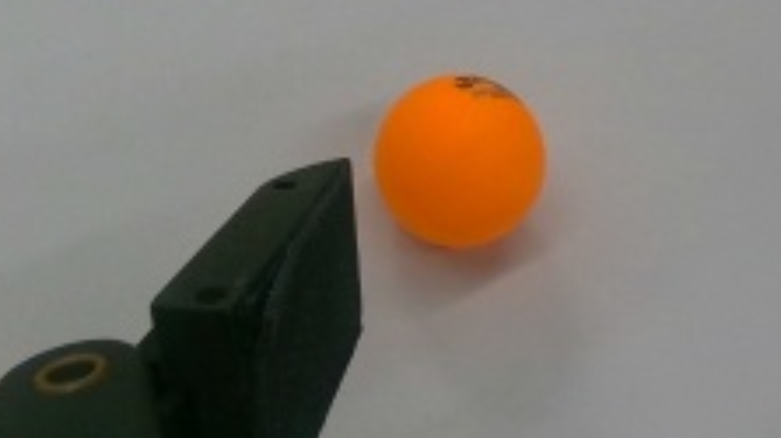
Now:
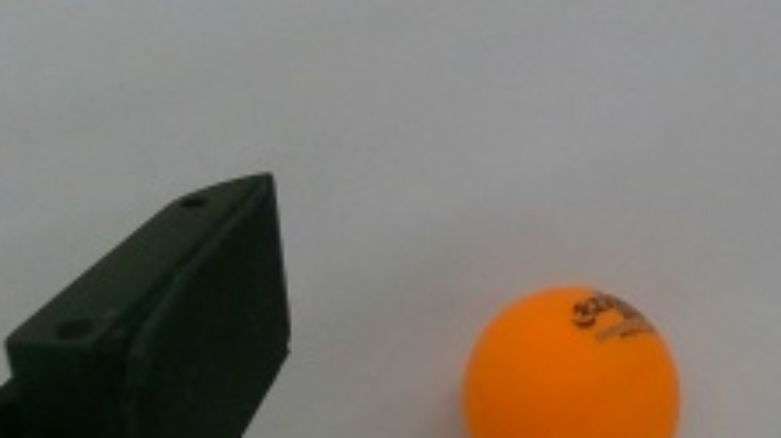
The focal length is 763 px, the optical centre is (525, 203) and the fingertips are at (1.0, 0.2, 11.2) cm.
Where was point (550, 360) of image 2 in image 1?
[437, 113]
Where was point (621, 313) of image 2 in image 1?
[493, 85]
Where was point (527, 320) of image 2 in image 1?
[421, 96]
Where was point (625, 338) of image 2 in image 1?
[495, 98]
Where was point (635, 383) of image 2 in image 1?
[503, 130]
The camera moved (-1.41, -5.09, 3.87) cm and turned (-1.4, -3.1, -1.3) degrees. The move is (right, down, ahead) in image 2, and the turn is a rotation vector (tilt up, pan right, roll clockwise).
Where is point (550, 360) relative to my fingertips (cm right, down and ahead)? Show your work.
In image 1: (437, 113)
Lens distortion: small
Without the rotation = (437, 113) rotated by (1.4, 3.1, 1.3) degrees = (481, 93)
Shift in y = 93 - 360 = -267 px
Pixels from centre = 93 - 203 = -110 px
Depth = (focal length × move down - pixels from centre × move ahead) / shift = (763 × (-5.09) - (-110) × 3.87) / (-267) = (-3883.67 - (-425.7)) / (-267) = -3457.97 / (-267) = 13.0 cm
Right of the camera = (x - centre x) × depth / focal length = (550 - 525) × 13.0 / 763 = 0.4 cm
Down from the camera = (y - centre y) × depth / focal length = (360 - 203) × 13.0 / 763 = 2.7 cm
Offset = (right, down, depth) - fingertips = (0.4, 2.7, 13.0) - (1.0, 0.2, 11.2) = (-0.6, 2.5, 1.8) cm
Between the fingers? no
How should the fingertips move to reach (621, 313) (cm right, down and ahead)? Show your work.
In image 1: (493, 85)
Lens distortion: small
Without the rotation = (493, 85) rotated by (1.4, 3.1, 1.3) degrees = (537, 66)
Shift in y = 66 - 313 = -247 px
Pixels from centre = 66 - 203 = -137 px
Depth = (focal length × move down - pixels from centre × move ahead) / shift = (763 × (-5.09) - (-137) × 3.87) / (-247) = (-3883.67 - (-530.19)) / (-247) = -3353.48 / (-247) = 13.6 cm
Right of the camera = (x - centre x) × depth / focal length = (621 - 525) × 13.6 / 763 = 1.7 cm
Down from the camera = (y - centre y) × depth / focal length = (313 - 203) × 13.6 / 763 = 2.0 cm
Offset = (right, down, depth) - fingertips = (1.7, 2.0, 13.6) - (1.0, 0.2, 11.2) = (0.7, 1.8, 2.4) cm
Between the fingers? no
